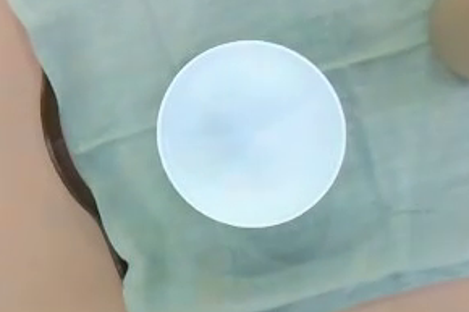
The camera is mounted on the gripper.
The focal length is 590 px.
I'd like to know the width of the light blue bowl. 4.6 in
